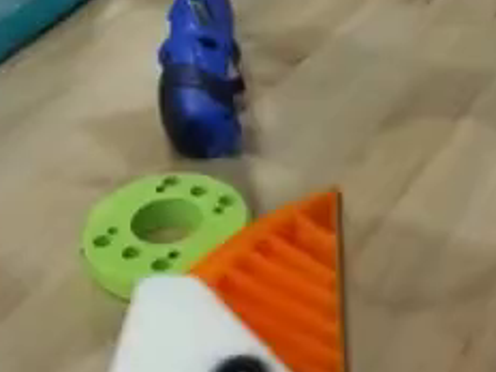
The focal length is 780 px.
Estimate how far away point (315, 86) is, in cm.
56.5
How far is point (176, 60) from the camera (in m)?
0.520
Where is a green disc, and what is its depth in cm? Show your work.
Pixel: (157, 225)
Opposite edges: (87, 262), (234, 189)
Apparent span = sqrt((234 - 87)**2 + (262 - 189)**2) = 164 px
Actual span ~ 8.8 cm
Depth = focal length * actual span / apparent span = 780 * 8.8 / 164 = 41.9 cm
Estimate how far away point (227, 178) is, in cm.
48.0
